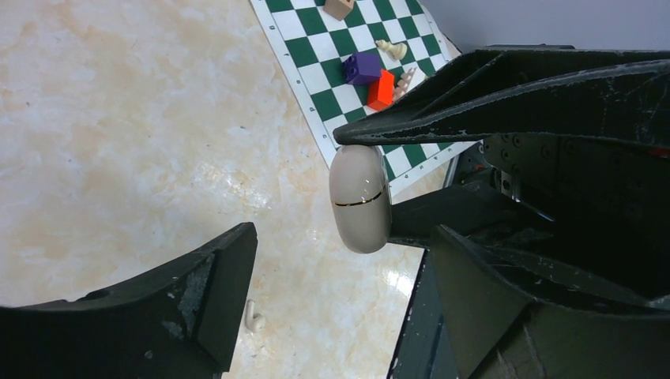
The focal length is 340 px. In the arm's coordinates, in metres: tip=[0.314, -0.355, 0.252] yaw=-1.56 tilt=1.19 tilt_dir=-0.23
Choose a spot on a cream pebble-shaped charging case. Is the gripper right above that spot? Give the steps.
Cream pebble-shaped charging case: at (359, 181)
Where the gripper would land: (340, 233)
Gap right in the image ≈ -0.006 m (as if seen from straight overhead; perspective puts the point's pixel right of the landing spot)
Gap up in the image ≈ 0.017 m
Image right, in the arm's axes = (cos(yaw), sin(yaw)) = (cos(-1.56), sin(-1.56)) = (0.011, -1.000)
Image up, in the arm's axes = (-sin(yaw), cos(yaw)) = (1.000, 0.011)
Move = gap right * image right + gap up * image up = -0.006 * (0.011, -1.000) + 0.017 * (1.000, 0.011) = (0.017, 0.006) m
Goal = tip + move = (0.314, -0.355) + (0.017, 0.006) = (0.331, -0.349) m
Distance to move = sqrt(0.017^2 + 0.006^2) = 0.018 m
Lined up (within 0.02 m)? 0.018 < 0.02, so yes
